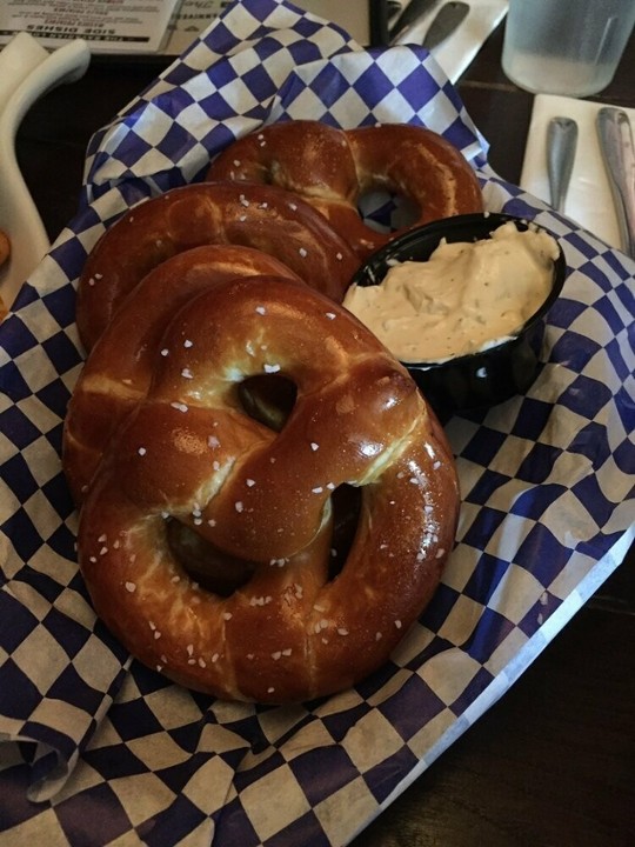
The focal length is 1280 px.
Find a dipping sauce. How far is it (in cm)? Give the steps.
Position in the image: (460, 294)
Endpoints: (368, 327), (556, 257)
Apparent size = √((556 - 368)² + (327 - 257)²) = 201 px
True size ≈ 7.1 cm
Distance from the camera = focal length · true size / apparent size = 1280 · 7.1 / 201 = 45.2 cm
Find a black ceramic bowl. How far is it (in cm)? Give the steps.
Position in the image: (478, 366)
Endpoints: (428, 225), (501, 401)
Apparent size = √((501 - 428)² + (401 - 225)²) = 191 px
True size ≈ 6.7 cm
Distance from the camera = focal length · true size / apparent size = 1280 · 6.7 / 191 = 44.9 cm
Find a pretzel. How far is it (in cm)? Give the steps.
Position in the image: (268, 501)
Endpoints: (240, 699), (300, 282)
Apparent size = √((300 - 240)² + (699 - 282)²) = 421 px
True size ≈ 13.0 cm
Distance from the camera = focal length · true size / apparent size = 1280 · 13.0 / 421 = 39.5 cm
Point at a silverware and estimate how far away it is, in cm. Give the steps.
Position in the image: (560, 158)
Endpoints: (557, 211), (562, 118)
Apparent size = √((562 - 557)² + (211 - 118)²) = 93 px
True size ≈ 4.0 cm
Distance from the camera = focal length · true size / apparent size = 1280 · 4.0 / 93 = 55.1 cm
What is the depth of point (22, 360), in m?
0.468
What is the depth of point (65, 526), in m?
0.447
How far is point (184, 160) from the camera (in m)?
0.528
